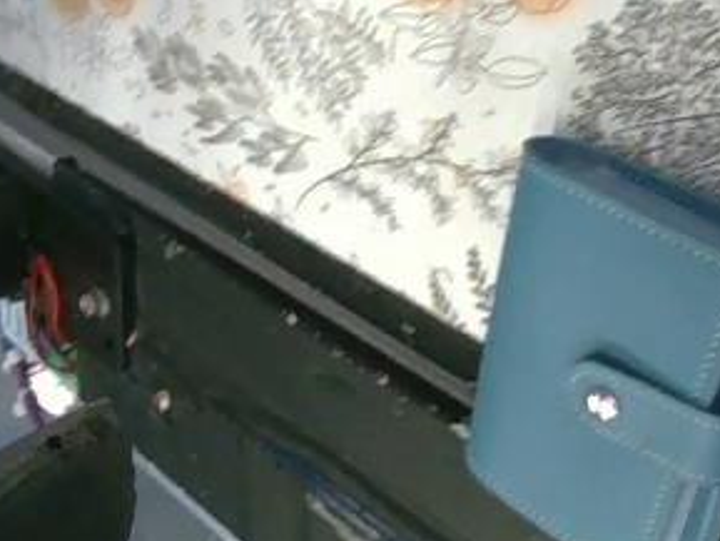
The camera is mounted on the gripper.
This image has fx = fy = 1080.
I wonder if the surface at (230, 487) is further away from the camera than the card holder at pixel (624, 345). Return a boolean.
True

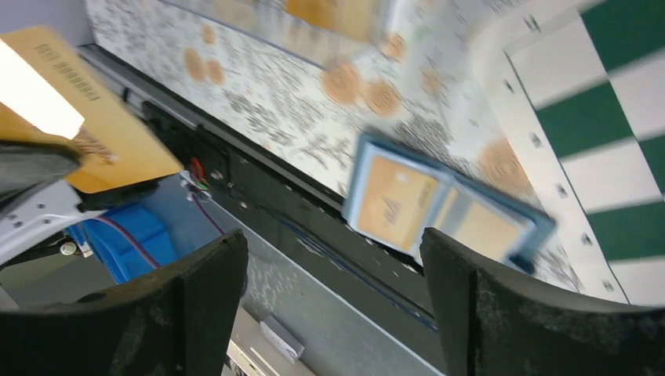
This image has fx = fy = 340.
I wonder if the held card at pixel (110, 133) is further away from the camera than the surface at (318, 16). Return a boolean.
False

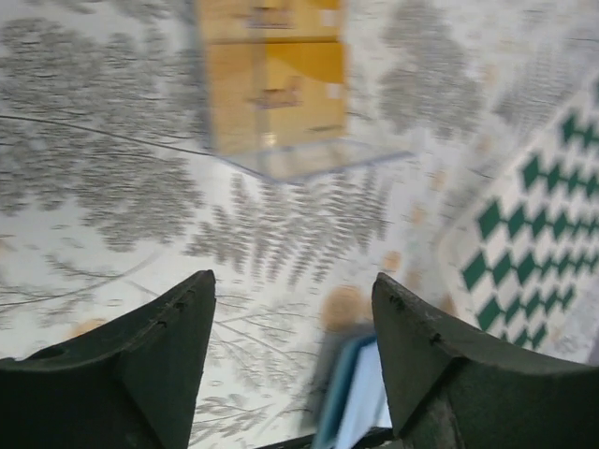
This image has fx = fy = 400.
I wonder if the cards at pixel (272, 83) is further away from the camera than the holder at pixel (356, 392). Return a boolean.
False

